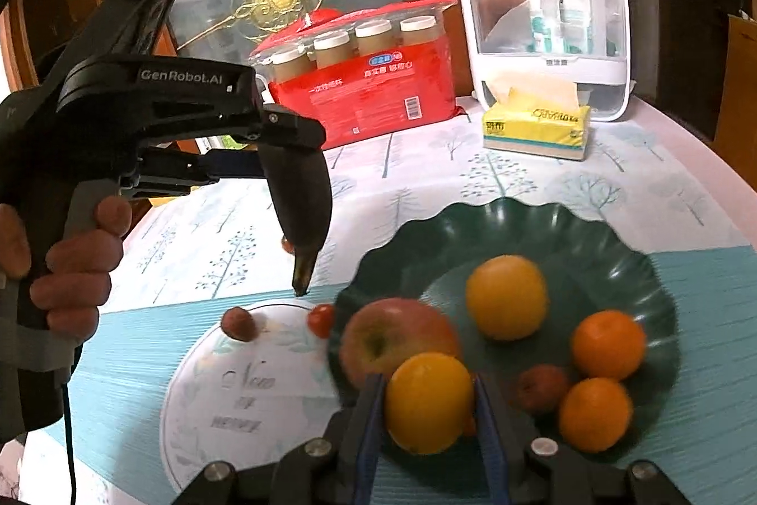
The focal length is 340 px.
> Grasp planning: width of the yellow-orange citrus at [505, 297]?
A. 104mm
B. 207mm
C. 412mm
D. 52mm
D.
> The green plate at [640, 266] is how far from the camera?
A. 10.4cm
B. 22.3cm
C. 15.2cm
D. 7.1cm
B.
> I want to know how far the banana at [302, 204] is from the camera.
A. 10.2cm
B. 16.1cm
B.
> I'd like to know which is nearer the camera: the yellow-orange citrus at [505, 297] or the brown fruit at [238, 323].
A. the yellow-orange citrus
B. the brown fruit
A.
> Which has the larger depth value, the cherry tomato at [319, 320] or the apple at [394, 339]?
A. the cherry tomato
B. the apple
A.
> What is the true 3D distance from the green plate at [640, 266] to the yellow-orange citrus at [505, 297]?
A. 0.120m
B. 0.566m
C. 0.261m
A.
